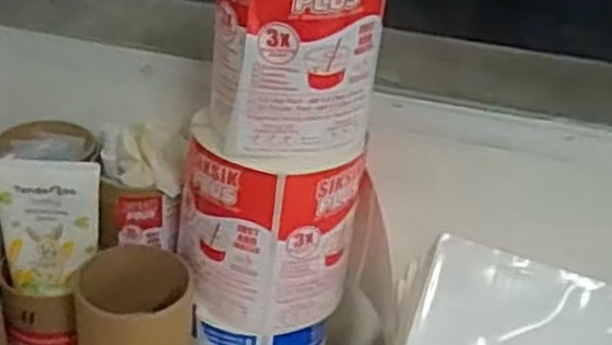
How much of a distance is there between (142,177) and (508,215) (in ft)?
0.904

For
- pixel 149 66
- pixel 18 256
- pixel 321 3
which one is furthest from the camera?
pixel 149 66

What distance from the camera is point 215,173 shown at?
0.528m

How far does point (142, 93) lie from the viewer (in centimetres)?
64.9

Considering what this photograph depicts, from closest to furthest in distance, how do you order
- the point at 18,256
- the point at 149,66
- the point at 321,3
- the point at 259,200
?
the point at 321,3 → the point at 259,200 → the point at 18,256 → the point at 149,66

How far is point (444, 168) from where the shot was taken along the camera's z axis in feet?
2.047

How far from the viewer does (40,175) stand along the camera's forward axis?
1.848ft

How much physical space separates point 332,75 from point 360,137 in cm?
6.3

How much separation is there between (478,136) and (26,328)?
1.175 feet

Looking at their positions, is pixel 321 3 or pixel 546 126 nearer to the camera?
pixel 321 3

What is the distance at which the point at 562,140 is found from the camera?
59.0cm

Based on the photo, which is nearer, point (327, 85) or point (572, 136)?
point (327, 85)

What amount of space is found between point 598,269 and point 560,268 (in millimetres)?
27

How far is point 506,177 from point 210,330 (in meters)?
0.244

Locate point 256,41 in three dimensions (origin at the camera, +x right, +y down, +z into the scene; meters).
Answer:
(-0.030, -0.077, 0.483)

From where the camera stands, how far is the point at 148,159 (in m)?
0.595

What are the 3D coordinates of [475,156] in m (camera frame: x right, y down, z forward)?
(0.125, -0.012, 0.616)

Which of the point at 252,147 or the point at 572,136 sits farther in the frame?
the point at 572,136

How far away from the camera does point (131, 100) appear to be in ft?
2.138

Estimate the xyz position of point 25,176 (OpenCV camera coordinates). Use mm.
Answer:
(-198, 3, 566)

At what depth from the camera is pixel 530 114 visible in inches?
23.37

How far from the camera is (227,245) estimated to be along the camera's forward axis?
54.5cm

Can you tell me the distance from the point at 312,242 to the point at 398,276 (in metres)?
0.140
